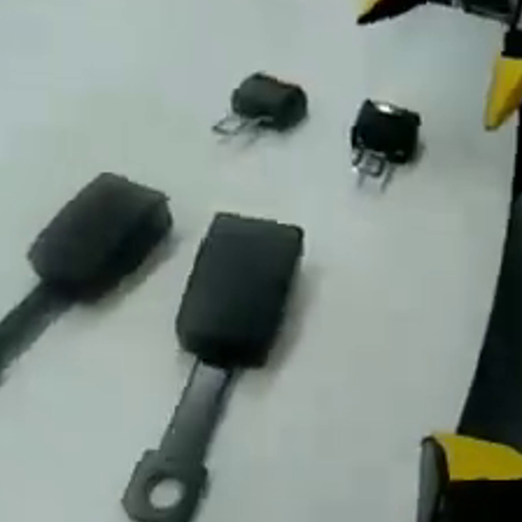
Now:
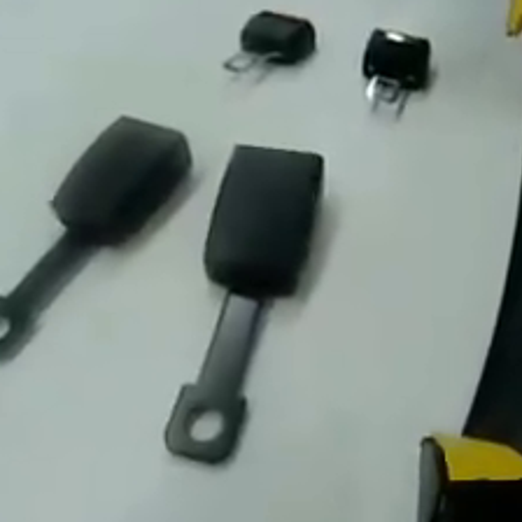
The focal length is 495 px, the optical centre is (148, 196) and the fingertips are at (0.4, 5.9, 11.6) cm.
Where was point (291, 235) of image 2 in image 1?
[266, 308]
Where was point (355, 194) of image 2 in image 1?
[332, 264]
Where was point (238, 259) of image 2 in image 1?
[211, 330]
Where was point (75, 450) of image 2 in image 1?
[37, 506]
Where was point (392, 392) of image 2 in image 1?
[355, 472]
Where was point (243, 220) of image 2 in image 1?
[218, 290]
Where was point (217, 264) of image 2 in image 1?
[189, 333]
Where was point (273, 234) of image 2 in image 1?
[248, 306]
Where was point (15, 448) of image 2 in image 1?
out of view
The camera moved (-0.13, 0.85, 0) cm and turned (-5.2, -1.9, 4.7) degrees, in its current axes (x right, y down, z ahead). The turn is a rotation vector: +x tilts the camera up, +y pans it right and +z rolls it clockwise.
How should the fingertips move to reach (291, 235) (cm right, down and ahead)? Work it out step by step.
Match in image 1: (266, 308)
Lens distortion: too large to triangulate
Depth by eye ≈ 21.7 cm
Right of the camera ≈ 6.5 cm
Down from the camera ≈ 1.7 cm
Offset = (right, down, depth) − fingertips = (6.5, 1.7, 21.7) − (0.4, 5.9, 11.6) = (6.1, -4.2, 10.1) cm
Between the fingers? no
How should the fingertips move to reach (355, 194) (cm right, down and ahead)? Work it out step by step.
Match in image 1: (332, 264)
Lens distortion: too large to triangulate
Depth by eye ≈ 26.0 cm
Right of the camera ≈ 11.6 cm
Down from the camera ≈ -0.1 cm
Offset = (right, down, depth) − fingertips = (11.6, -0.1, 26.0) − (0.4, 5.9, 11.6) = (11.2, -6.0, 14.4) cm
Between the fingers? no
